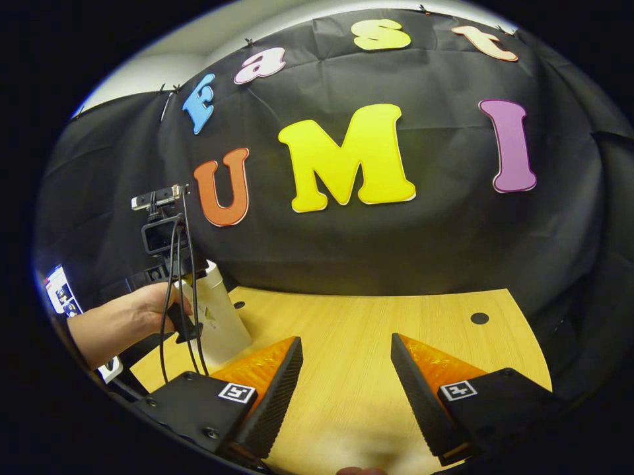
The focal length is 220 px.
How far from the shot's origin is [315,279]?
0.729m

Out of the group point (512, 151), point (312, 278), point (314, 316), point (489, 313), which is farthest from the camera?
point (312, 278)

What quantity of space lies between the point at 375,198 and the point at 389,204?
0.139 ft

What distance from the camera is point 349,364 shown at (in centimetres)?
40.9

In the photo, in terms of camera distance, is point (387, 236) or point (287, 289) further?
point (287, 289)

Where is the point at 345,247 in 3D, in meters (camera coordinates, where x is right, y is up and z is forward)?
(0.085, -0.032, 0.622)

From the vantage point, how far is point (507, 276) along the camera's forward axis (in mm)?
461

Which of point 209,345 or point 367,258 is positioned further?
point 367,258

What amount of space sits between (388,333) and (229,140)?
0.882 metres

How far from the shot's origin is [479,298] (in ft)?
1.631

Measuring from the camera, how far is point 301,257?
69.5 cm

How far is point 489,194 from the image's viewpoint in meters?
0.399

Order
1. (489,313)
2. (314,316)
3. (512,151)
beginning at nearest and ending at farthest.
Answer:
(512,151), (489,313), (314,316)

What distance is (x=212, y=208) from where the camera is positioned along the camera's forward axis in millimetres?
775

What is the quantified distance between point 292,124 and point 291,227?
14.62 inches

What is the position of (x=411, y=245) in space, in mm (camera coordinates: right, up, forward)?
(263, -23, 544)

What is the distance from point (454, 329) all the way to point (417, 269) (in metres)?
0.237

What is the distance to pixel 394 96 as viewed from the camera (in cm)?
42.0

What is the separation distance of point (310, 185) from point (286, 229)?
18.2cm

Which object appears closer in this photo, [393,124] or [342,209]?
[393,124]

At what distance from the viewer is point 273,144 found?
60.2 centimetres

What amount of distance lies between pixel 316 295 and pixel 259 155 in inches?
23.48

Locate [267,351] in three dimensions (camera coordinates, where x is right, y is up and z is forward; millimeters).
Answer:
(-36, -85, 118)
